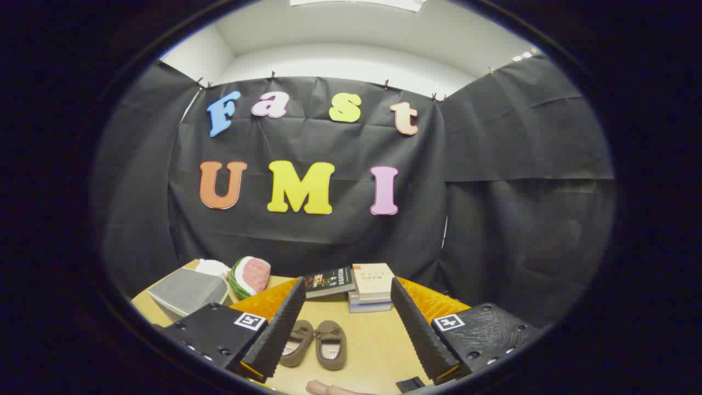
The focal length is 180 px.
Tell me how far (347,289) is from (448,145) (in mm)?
1090

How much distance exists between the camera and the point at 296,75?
0.877 m

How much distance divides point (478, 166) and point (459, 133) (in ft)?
0.983

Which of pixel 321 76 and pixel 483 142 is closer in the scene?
pixel 483 142

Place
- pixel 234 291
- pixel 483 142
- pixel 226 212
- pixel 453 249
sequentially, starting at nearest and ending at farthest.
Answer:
1. pixel 234 291
2. pixel 483 142
3. pixel 226 212
4. pixel 453 249

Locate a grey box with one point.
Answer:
(189, 293)

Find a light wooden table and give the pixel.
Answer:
[378, 345]

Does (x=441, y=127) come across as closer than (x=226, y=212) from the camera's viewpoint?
No

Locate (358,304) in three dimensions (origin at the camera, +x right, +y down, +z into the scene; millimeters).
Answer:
(10, 414, 517)

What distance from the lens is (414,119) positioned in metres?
1.009

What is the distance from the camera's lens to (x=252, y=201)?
0.840m

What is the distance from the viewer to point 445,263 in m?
0.938

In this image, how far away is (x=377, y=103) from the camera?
3.221 feet

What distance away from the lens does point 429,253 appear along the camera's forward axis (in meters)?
0.982

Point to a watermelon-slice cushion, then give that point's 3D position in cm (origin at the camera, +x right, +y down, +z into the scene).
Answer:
(250, 275), at (-40.1, 32.8, 52.8)

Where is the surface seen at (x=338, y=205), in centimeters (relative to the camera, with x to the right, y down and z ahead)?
(-9.1, 2.8, 93.0)

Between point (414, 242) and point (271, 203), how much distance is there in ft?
2.779

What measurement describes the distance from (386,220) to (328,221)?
320 millimetres

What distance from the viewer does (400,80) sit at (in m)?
0.994

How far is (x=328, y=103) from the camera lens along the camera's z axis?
923mm
